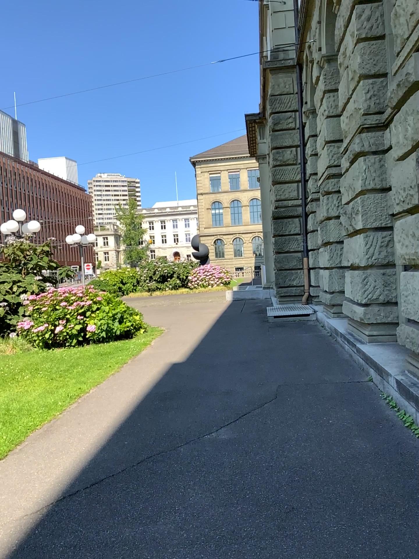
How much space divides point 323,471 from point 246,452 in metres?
0.66

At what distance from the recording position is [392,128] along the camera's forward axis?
452cm

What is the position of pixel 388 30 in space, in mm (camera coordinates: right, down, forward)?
(1831, -2470, 4742)

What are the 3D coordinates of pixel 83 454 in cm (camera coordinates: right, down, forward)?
(-104, 149, 384)

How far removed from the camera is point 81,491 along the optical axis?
3197 mm

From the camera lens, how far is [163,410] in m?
4.80

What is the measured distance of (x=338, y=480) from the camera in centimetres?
309

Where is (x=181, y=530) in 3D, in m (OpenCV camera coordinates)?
(-0.16, 1.46, 2.64)

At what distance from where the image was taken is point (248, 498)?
9.67ft

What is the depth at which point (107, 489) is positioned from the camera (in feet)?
10.5

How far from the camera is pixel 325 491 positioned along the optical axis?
296cm

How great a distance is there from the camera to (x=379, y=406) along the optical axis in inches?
175

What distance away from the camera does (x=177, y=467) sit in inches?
136

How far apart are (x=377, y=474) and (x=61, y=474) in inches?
89.8
